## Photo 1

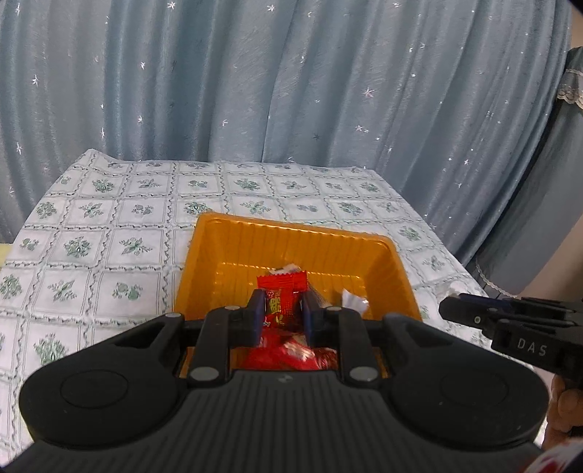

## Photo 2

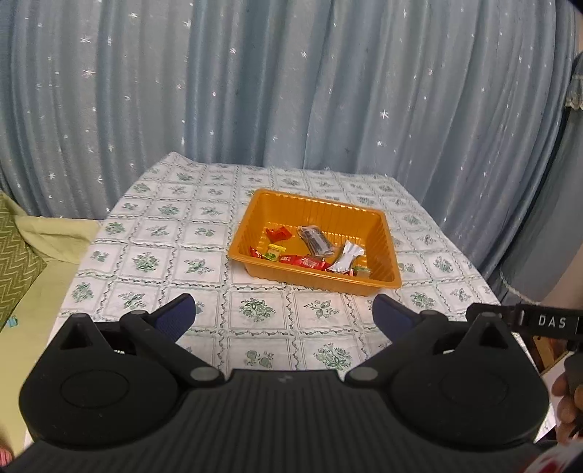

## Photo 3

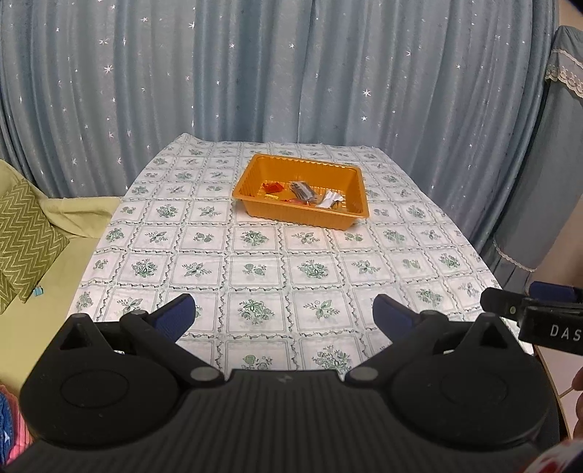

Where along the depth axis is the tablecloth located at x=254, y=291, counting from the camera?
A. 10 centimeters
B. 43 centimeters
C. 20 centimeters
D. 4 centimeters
B.
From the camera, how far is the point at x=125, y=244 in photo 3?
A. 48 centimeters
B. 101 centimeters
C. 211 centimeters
A.
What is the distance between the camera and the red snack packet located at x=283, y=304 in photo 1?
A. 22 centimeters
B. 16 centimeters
B.
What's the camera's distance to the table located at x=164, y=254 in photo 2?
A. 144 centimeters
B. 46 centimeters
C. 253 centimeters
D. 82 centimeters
B.
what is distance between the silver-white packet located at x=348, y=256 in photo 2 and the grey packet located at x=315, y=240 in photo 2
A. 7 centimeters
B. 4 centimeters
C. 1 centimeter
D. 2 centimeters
A.
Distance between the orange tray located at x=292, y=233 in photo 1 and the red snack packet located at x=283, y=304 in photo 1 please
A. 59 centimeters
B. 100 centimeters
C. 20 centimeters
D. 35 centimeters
C.
